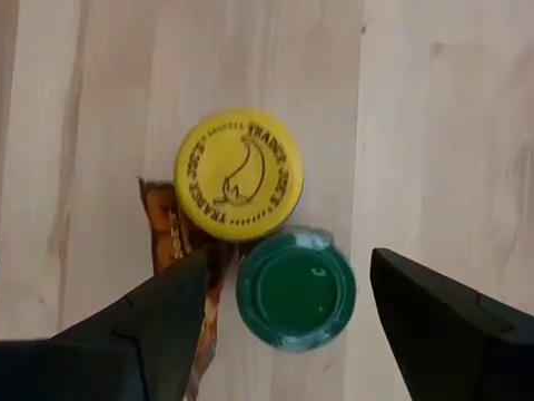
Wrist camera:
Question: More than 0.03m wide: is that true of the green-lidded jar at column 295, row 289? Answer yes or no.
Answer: yes

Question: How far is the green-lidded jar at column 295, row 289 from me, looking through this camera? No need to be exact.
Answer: 0.13m

